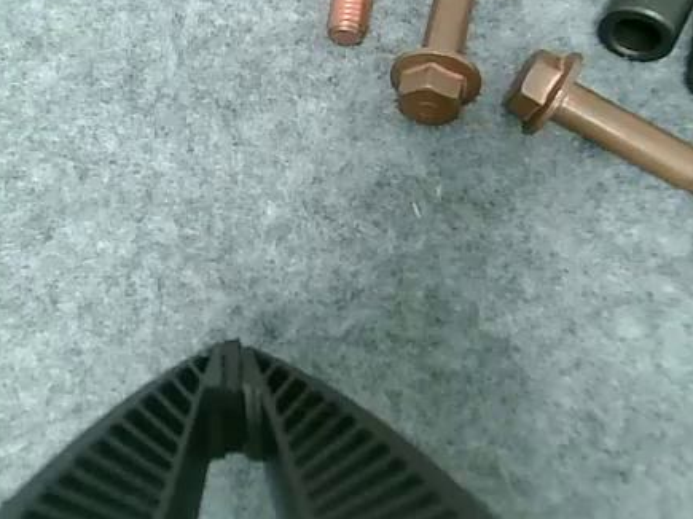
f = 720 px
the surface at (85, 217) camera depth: 6.3 inches.
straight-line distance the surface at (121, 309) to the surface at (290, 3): 3.4 inches.
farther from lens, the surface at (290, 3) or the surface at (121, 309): The surface at (290, 3).
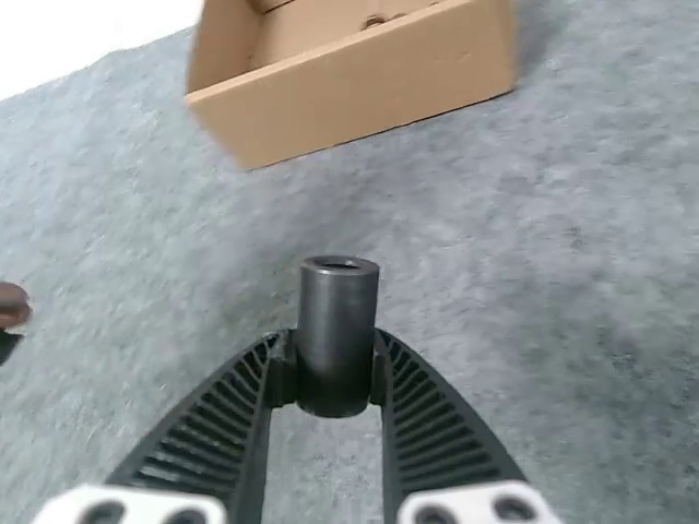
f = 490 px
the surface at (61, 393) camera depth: 12.1 inches.
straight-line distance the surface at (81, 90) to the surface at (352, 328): 19.7 inches.
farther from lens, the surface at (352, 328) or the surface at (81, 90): The surface at (81, 90).
